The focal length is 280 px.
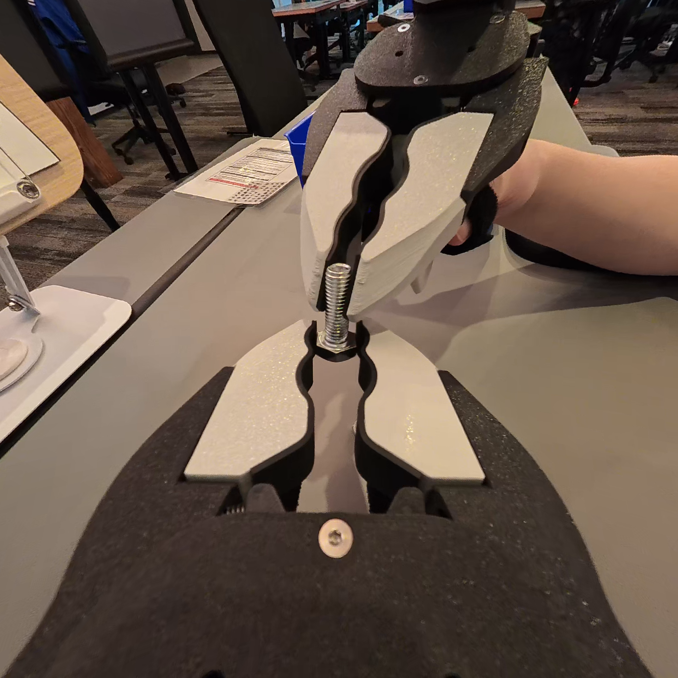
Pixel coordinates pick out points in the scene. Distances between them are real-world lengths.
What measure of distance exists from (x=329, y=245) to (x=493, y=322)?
23.8cm

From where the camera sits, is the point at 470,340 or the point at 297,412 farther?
the point at 470,340

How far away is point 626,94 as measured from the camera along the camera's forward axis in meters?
2.758

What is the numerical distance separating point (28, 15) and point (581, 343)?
1.204 meters

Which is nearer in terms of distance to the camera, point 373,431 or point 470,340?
point 373,431

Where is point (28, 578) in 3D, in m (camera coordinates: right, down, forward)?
(-0.195, 0.151, 0.179)

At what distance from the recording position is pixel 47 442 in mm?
235

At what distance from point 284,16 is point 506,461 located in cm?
470.5

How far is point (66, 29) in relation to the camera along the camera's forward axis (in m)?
2.160

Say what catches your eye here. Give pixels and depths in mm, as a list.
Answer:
- printed sheet (249, 172): 553 mm
- hex nut (334, 344): 112 mm
- bolt (335, 293): 102 mm

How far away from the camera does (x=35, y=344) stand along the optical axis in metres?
0.295

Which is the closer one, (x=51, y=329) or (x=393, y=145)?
(x=393, y=145)

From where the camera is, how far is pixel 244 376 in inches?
3.57

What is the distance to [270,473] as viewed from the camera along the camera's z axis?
6.5cm

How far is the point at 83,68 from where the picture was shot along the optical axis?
2.270 meters

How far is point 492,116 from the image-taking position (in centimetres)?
10.7

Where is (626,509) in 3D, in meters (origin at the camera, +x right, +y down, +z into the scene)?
(0.183, 0.108, 0.181)

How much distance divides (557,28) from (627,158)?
2077 mm
